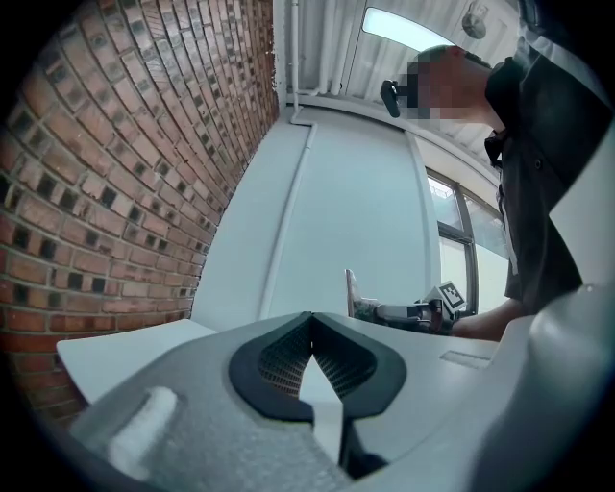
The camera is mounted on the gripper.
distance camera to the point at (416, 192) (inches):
35.7
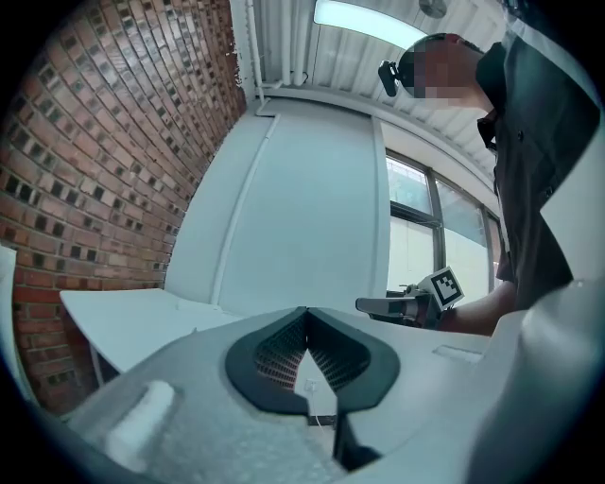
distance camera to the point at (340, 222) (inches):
34.0
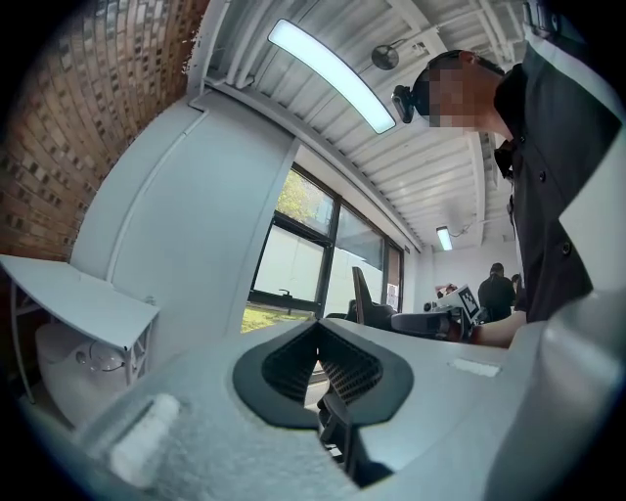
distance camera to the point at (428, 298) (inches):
113.8
